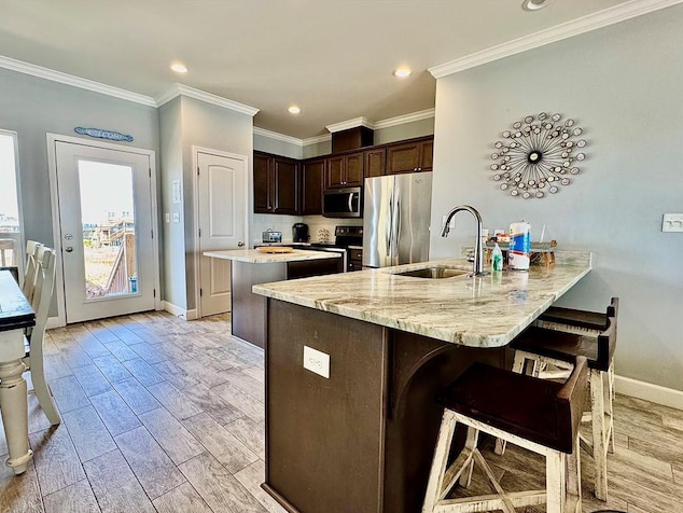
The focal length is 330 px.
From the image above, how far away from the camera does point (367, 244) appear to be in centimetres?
411

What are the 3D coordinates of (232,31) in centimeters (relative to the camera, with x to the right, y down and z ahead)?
(-84, -172, 254)

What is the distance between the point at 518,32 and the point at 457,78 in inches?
23.0

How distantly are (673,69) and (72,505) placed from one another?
390cm

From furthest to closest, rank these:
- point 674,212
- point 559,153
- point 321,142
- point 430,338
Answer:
point 321,142
point 559,153
point 674,212
point 430,338

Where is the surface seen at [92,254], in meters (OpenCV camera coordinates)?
(-2.77, -0.02, 3.68)

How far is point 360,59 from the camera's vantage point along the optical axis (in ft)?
9.64

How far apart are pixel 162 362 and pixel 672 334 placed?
367cm

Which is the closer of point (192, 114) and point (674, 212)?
point (674, 212)

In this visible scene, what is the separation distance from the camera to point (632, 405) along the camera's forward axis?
2178 millimetres

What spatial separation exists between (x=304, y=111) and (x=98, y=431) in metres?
3.92

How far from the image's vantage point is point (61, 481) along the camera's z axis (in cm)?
144

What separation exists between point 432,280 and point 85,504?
1.69 meters

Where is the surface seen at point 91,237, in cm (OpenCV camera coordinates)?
(-275, -21, 365)

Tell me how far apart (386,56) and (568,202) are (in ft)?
6.22

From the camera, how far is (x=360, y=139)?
475cm

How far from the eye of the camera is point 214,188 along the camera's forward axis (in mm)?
4000

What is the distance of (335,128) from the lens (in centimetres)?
497

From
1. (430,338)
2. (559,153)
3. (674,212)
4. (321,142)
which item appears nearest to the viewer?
(430,338)

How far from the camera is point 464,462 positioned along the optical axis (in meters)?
1.26

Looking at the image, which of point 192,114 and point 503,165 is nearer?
point 503,165

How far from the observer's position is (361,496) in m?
1.08
